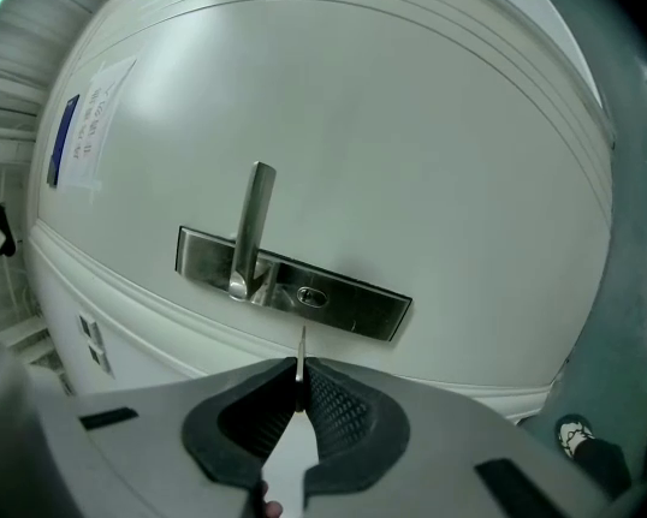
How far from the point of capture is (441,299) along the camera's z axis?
224 millimetres

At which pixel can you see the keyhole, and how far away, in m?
(312, 293), 0.213 m

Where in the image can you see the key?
(301,352)

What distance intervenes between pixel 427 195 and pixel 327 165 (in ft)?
0.403

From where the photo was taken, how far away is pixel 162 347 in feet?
0.703

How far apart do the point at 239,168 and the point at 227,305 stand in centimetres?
18.3

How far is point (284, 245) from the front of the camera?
0.212 metres

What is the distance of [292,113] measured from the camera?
0.186 meters

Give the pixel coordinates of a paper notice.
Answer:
(88, 121)

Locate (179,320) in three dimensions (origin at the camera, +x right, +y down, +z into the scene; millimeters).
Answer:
(-228, 95, 227)

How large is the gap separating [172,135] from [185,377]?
42.4cm

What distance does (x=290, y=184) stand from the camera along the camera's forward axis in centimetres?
20.0

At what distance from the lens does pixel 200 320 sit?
0.756ft

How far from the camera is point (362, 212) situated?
20.6 cm

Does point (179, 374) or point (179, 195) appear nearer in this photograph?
point (179, 195)

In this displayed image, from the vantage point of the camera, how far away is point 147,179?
0.634 ft

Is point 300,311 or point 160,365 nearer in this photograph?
point 300,311

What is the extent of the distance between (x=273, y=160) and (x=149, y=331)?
1.106 ft

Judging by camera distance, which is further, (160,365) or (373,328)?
(160,365)

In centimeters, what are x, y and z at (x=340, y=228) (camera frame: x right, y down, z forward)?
(2.0, -3.5, 20.9)
